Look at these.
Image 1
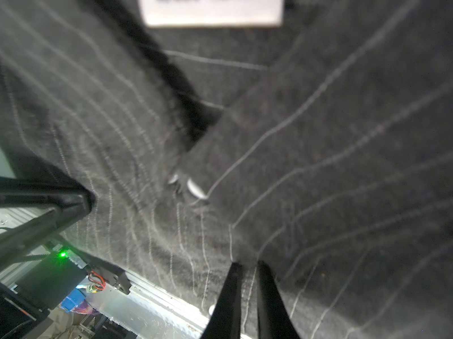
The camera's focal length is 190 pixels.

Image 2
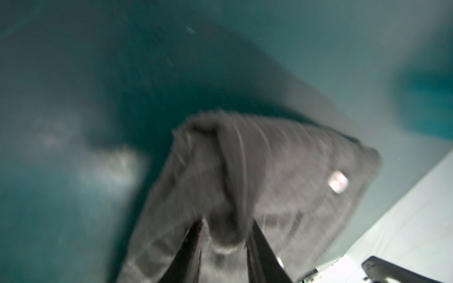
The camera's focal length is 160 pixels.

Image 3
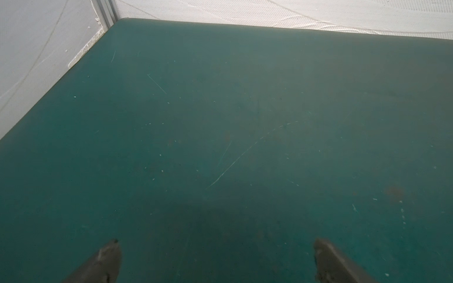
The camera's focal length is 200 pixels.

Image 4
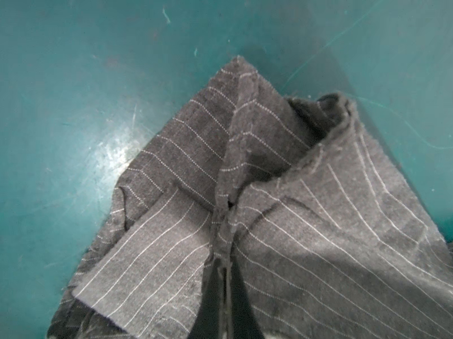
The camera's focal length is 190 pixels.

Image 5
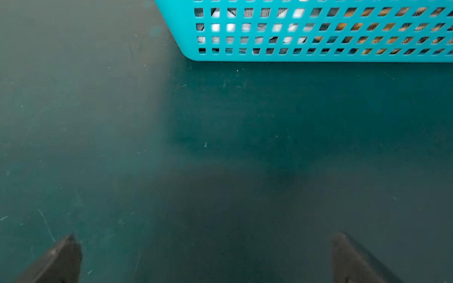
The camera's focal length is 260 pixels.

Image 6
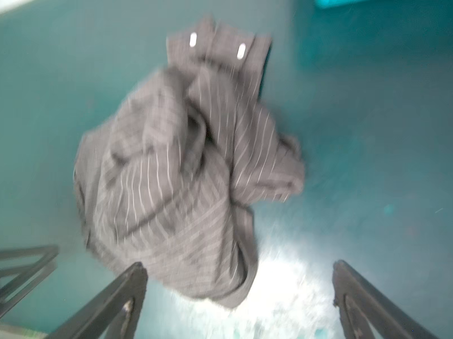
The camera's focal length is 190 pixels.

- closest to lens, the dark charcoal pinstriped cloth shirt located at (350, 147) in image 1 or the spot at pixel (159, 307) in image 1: The dark charcoal pinstriped cloth shirt located at (350, 147) in image 1
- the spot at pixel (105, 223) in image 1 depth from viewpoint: 12.9 cm
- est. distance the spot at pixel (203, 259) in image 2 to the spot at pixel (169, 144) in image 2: 8.3 cm
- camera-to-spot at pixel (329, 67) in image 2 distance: 10.1 cm
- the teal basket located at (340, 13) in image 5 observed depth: 16.8 cm
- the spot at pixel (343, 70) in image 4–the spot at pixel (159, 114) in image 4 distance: 9.8 cm
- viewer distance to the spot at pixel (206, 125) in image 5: 19.2 cm
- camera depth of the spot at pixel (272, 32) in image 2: 7.5 cm
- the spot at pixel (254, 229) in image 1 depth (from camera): 7.6 cm
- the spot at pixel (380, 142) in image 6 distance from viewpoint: 23.2 cm
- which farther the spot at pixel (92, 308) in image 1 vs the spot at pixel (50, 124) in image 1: The spot at pixel (92, 308) in image 1
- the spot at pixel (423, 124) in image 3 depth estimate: 23.2 cm
